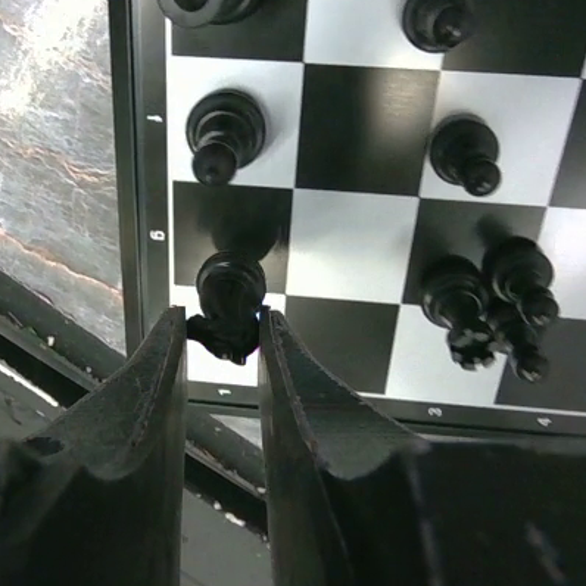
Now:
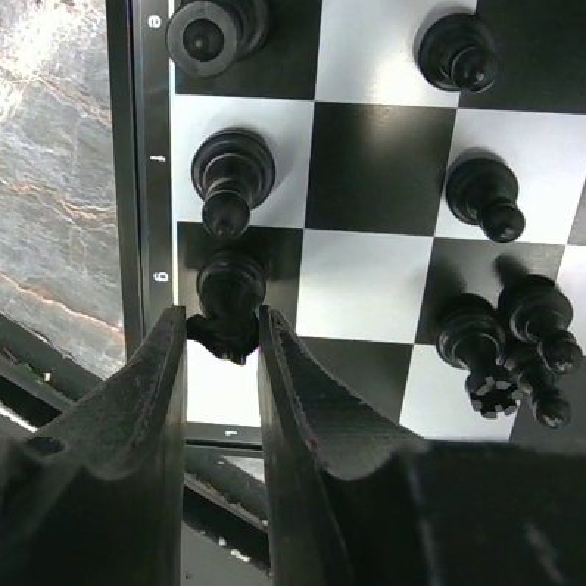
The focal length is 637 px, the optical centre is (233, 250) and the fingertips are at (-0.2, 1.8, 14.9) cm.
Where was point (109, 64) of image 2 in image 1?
[110, 28]
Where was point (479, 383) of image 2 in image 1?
[458, 335]
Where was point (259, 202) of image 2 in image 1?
[250, 160]
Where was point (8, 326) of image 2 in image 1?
[13, 289]
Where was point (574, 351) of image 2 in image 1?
[551, 306]
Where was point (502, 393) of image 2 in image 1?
[480, 345]
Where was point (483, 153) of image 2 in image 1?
[466, 115]
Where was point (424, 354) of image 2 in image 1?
[410, 314]
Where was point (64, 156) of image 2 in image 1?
[67, 120]
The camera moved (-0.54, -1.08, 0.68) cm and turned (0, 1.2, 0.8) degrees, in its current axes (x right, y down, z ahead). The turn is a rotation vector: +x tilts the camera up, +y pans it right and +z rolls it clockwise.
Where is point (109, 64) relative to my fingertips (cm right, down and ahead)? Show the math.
Same point in image 1: (110, 28)
Lens distortion: small
With the camera's turn undone = (110, 28) rotated by (0, -1.2, -0.8) degrees = (93, 29)
Disparity in y = 29 − 64 = -35 px
Pixels from centre = 29 − 250 = -221 px
Depth = (focal length × move down − pixels from centre × move ahead) ÷ disparity = (637 × (-1.08) − (-221) × 0.68) ÷ (-35) = (-687.96 − (-150.28)) ÷ (-35) = -537.68 ÷ (-35) = 15.4 cm
Right of the camera = (x − centre x) × depth ÷ focal length = (109 − 233) × 15.4 ÷ 637 = -3.0 cm
Down from the camera = (y − centre y) × depth ÷ focal length = (64 − 250) × 15.4 ÷ 637 = -4.5 cm
Offset = (right, down, depth) − fingertips = (-3.0, -4.5, 15.4) − (-0.2, 1.8, 14.9) = (-2.8, -6.3, 0.5) cm
Between the fingers? no
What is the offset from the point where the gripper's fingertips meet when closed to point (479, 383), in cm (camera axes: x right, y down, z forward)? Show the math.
Same point in image 1: (458, 335)
Lens distortion: small
With the camera's turn undone = (458, 335) rotated by (0, -1.2, -0.8) degrees = (444, 331)
Disparity in y = 331 − 383 = -52 px
Pixels from centre = 331 − 250 = 81 px
Depth = (focal length × move down − pixels from centre × move ahead) ÷ disparity = (637 × (-1.08) − 81 × 0.68) ÷ (-52) = (-687.96 − 55.08) ÷ (-52) = -743.04 ÷ (-52) = 14.3 cm
Right of the camera = (x − centre x) × depth ÷ focal length = (479 − 233) × 14.3 ÷ 637 = 5.5 cm
Down from the camera = (y − centre y) × depth ÷ focal length = (383 − 250) × 14.3 ÷ 637 = 3.0 cm
Offset = (right, down, depth) − fingertips = (5.5, 3.0, 14.3) − (-0.2, 1.8, 14.9) = (5.7, 1.2, -0.6) cm
Between the fingers? no
